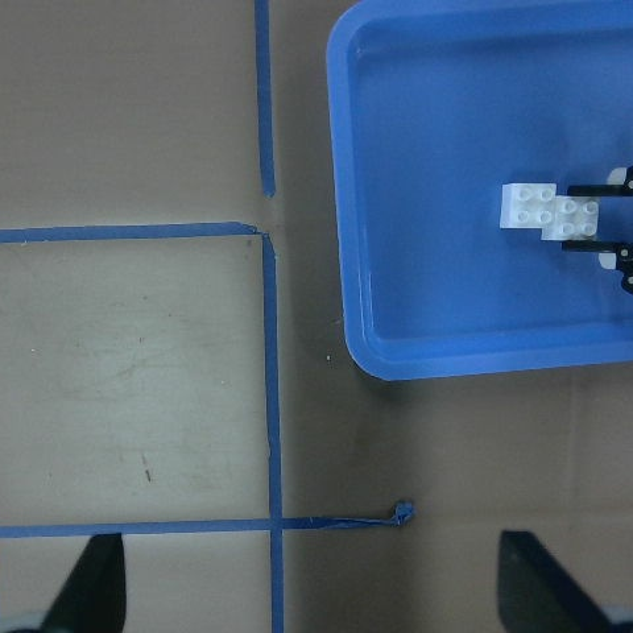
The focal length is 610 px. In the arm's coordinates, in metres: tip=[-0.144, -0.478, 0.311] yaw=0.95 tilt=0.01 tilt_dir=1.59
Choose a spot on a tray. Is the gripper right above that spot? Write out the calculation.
Tray: at (462, 102)
Going straight down, the gripper lands at: (282, 349)
Offset right in the picture ≈ 0.137 m
Offset up in the picture ≈ 0.182 m
Picture right, in the arm's axes = (cos(yaw), sin(yaw)) = (cos(0.95), sin(0.95)) = (0.582, 0.813)
Picture up, in the arm's axes = (-sin(yaw), cos(yaw)) = (-0.813, 0.582)
Move = offset right × picture right + offset up × picture up = 0.137 × (0.582, 0.813) + 0.182 × (-0.813, 0.582) = (-0.068, 0.217) m
Goal = tip + move = (-0.144, -0.478) + (-0.068, 0.217) = (-0.212, -0.261) m
Distance to move = √((-0.068)² + 0.217²) = 0.227 m
Lined up (within 0.02 m)? 0.227 ≥ 0.02, so no
